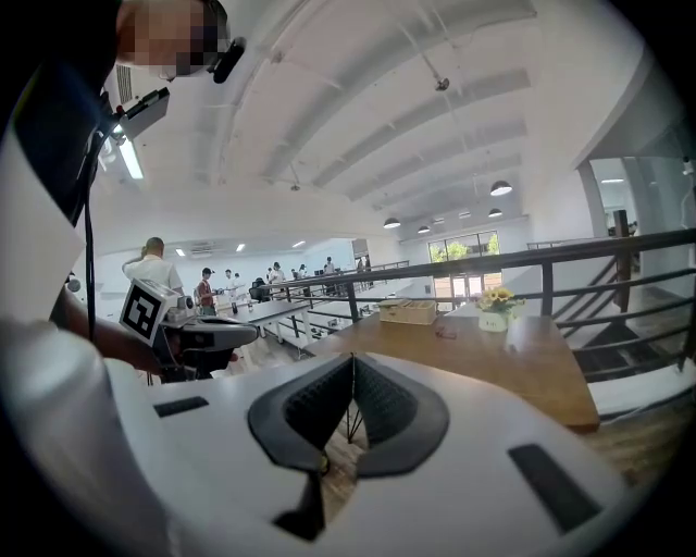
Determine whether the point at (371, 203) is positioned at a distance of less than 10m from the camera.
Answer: yep
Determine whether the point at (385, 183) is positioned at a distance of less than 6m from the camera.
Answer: yep
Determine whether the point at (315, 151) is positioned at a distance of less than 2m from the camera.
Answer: nope
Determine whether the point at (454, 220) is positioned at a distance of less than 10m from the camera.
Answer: yep
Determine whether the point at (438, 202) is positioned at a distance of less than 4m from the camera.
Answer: nope
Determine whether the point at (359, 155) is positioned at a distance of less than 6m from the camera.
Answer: yep
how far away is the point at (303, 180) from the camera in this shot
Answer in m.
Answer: The z-distance from the camera to the point at (303, 180) is 4.14m.
